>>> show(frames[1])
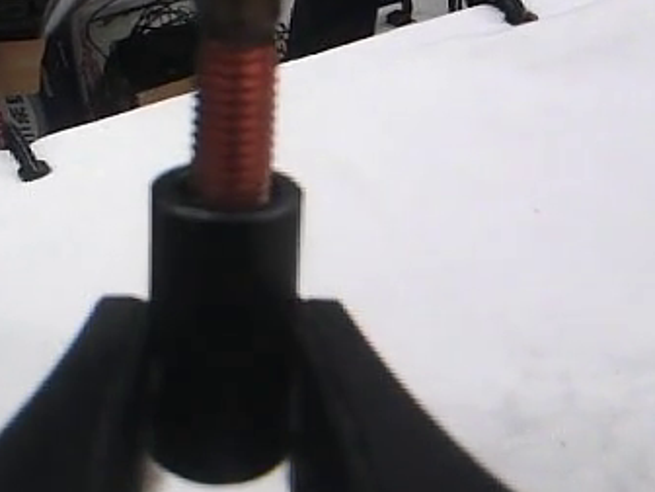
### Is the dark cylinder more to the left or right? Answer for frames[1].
left

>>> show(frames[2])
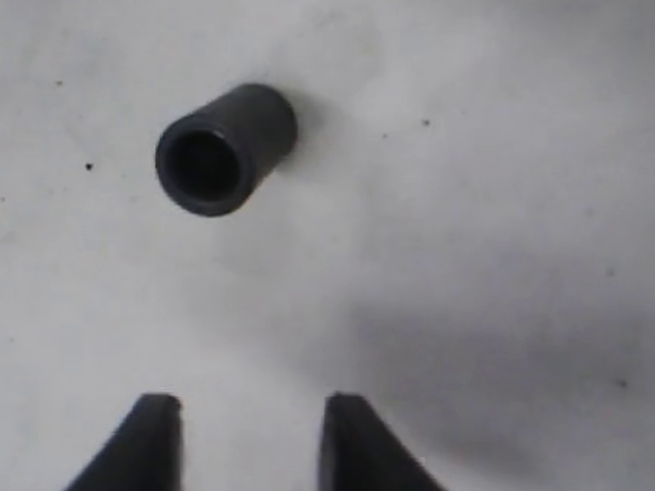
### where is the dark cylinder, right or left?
left

